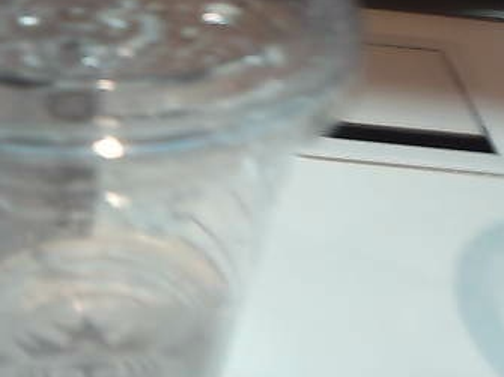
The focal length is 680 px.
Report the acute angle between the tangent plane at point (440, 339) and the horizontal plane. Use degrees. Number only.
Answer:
0
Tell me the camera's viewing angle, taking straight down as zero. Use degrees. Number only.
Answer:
51
